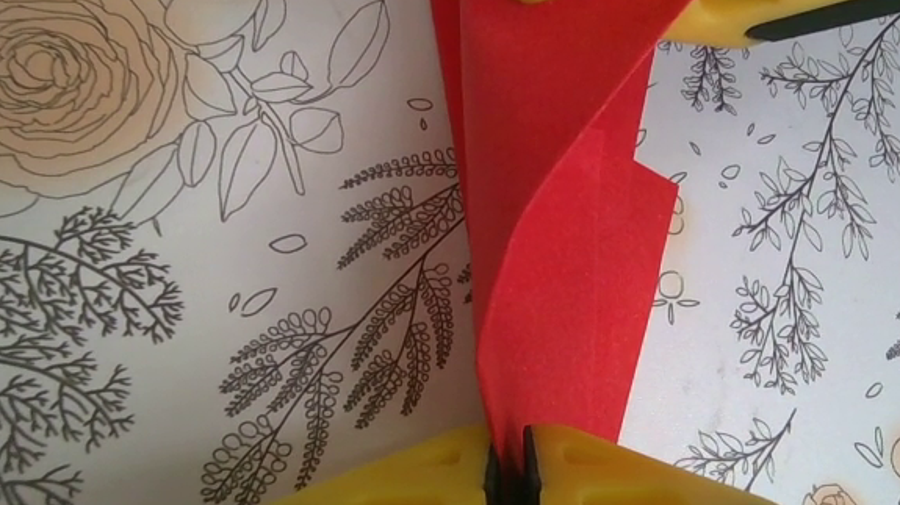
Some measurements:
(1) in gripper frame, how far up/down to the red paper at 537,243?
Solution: 2.4 centimetres up
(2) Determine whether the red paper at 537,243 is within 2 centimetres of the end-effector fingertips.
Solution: no
